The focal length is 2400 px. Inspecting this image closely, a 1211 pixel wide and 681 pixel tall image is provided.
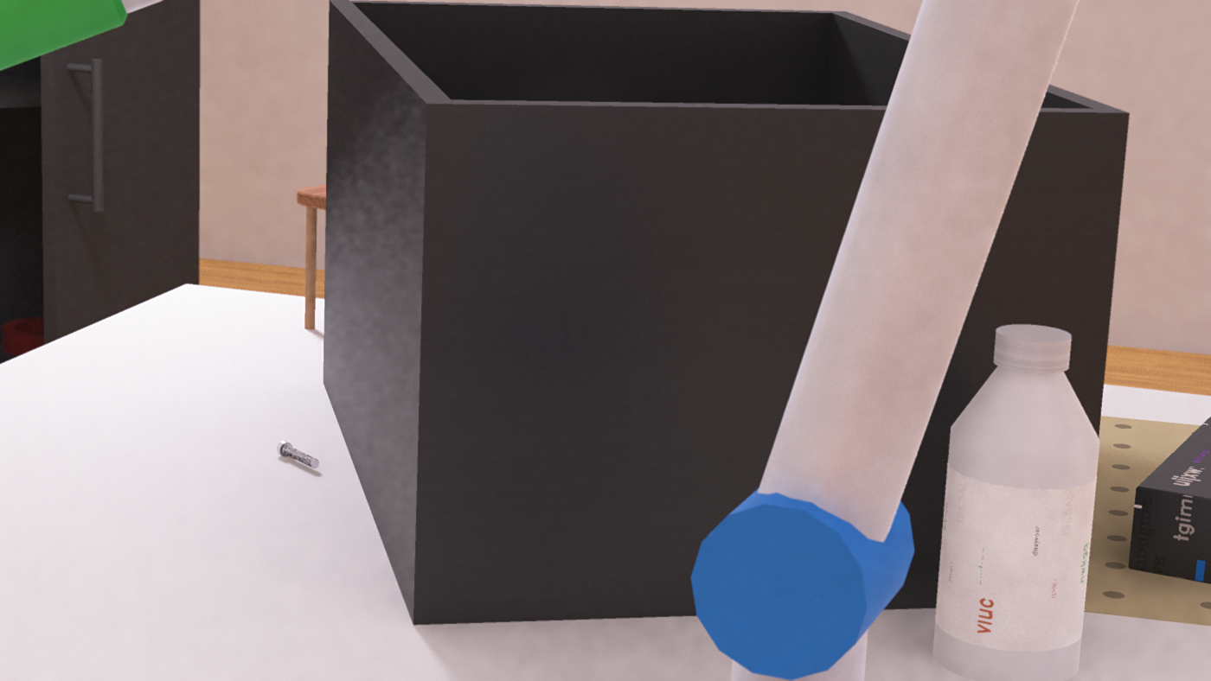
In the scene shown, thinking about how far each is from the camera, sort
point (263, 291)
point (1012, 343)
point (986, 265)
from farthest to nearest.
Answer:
point (263, 291), point (986, 265), point (1012, 343)

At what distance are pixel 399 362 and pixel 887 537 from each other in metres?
0.335

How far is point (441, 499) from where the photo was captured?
99.7 cm

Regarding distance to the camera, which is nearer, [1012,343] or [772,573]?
[772,573]

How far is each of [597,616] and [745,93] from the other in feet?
1.489

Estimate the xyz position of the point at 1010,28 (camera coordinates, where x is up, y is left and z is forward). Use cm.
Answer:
(9.1, -11.8, 70.0)

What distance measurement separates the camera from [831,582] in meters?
0.743

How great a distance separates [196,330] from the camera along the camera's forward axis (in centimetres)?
149.8

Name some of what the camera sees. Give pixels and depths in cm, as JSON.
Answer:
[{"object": "bolt", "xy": [295, 454], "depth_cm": 122.8}]

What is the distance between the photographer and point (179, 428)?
128.3 centimetres

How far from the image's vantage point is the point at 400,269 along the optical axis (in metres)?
1.041

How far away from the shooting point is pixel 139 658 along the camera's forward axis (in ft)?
3.146

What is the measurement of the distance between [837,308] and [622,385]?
27.1cm

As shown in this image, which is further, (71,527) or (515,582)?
(71,527)

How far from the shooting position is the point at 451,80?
4.425 feet

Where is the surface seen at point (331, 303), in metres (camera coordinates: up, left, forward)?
(0.020, 0.152, 1.334)

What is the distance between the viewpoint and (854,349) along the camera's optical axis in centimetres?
73.5

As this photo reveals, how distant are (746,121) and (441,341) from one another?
15.4cm
